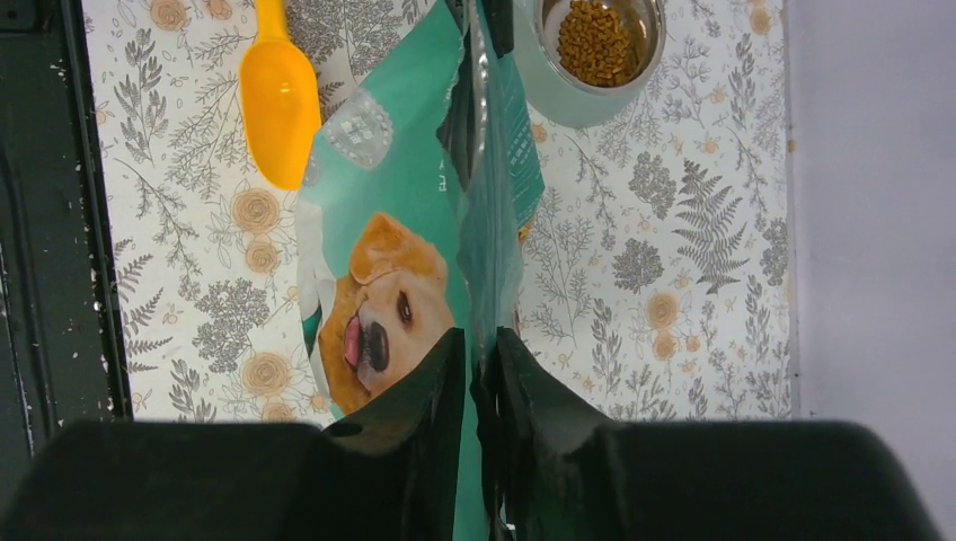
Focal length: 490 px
Prompt: gap between jaw tips and the scoop handle at column 267, row 23?
Options: 31.3 in | 14.6 in
Response: 14.6 in

Prompt: Estimate how far the kibble sits to the left or right of the gripper tips.
Options: 4.4 in to the left | 4.4 in to the right
Response: 4.4 in to the right

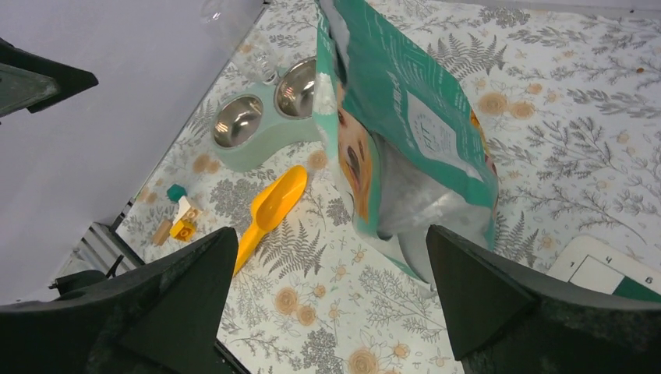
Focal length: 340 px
Prompt: gap between jaw tips and the bag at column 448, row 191?
Options: 10.0 in | 2.6 in | 6.4 in | 4.1 in
Response: 4.1 in

Prompt: Estimate how far the scoop handle sits to the left or right of the gripper tips.
Options: 5.1 in to the left | 5.1 in to the right
Response: 5.1 in to the left

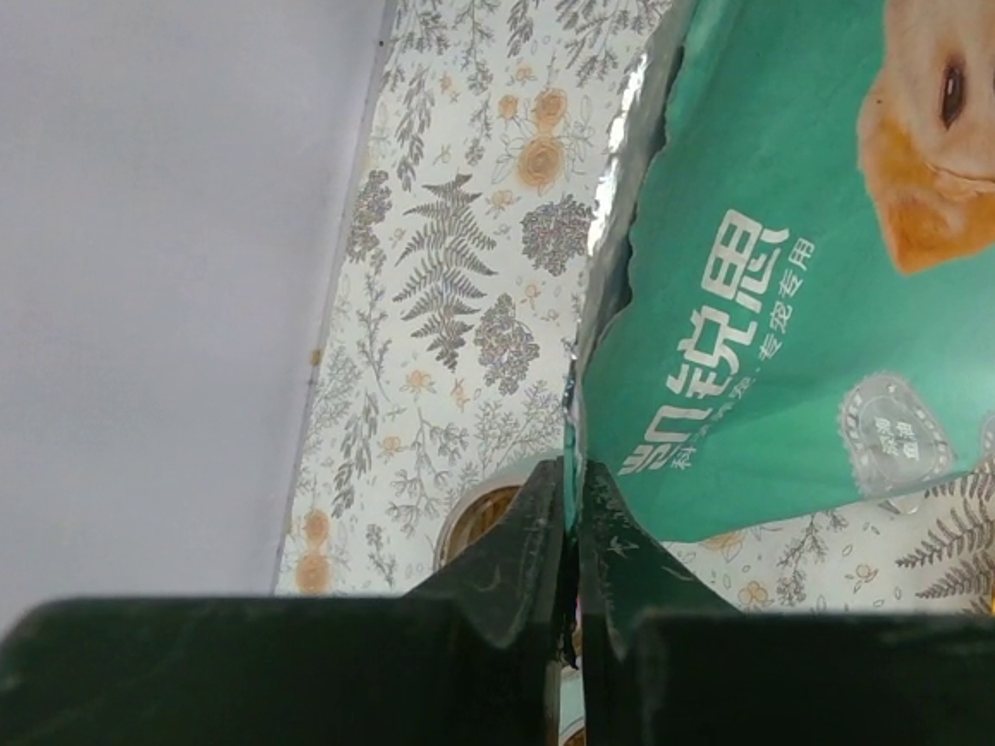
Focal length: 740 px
Prompt: gap between jaw tips and the bag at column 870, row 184?
Options: 39.1 in | 3.9 in | 18.1 in | 8.4 in
Response: 3.9 in

